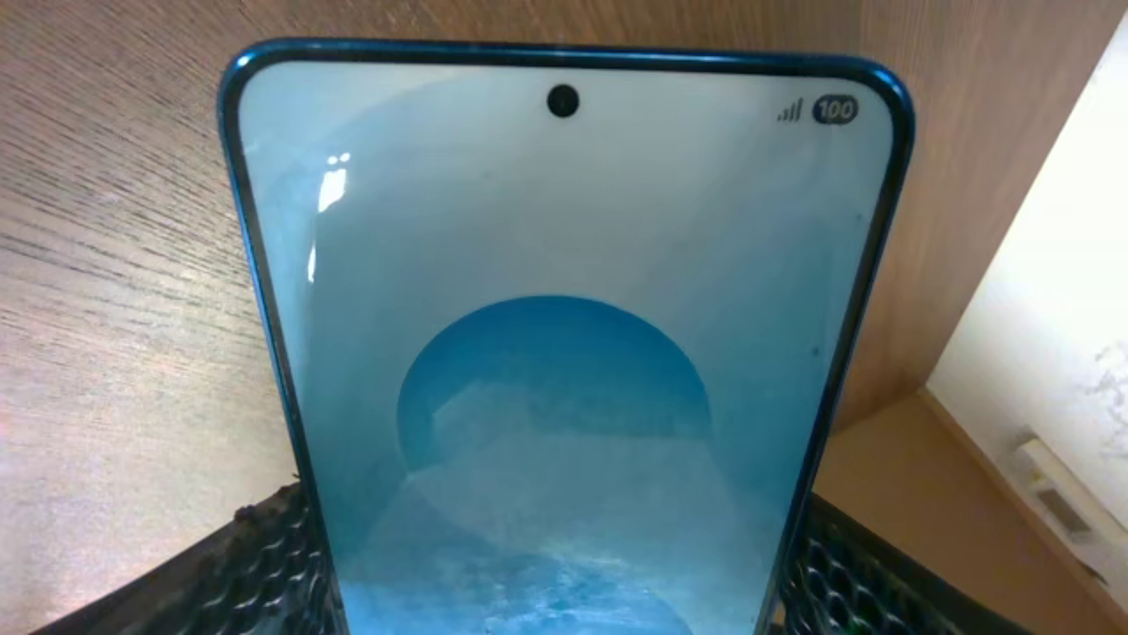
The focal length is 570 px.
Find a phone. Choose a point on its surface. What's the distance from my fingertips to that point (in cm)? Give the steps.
Where the fingertips would meet: at (560, 521), depth ≈ 9.5 cm
Phone: at (566, 228), depth ≈ 6.9 cm
Forward = object depth - fingertip depth = 6.9 - 9.5 = -2.6 cm
Right of the fingertips ≈ 0.1 cm
Down from the fingertips ≈ -4.5 cm
Straight-line distance = √(forward² + right² + down²) = √((-2.6)² + 0.1² + (-4.5)²) = 5.2 cm
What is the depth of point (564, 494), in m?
0.087
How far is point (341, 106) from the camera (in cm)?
6.2
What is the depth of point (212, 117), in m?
0.151
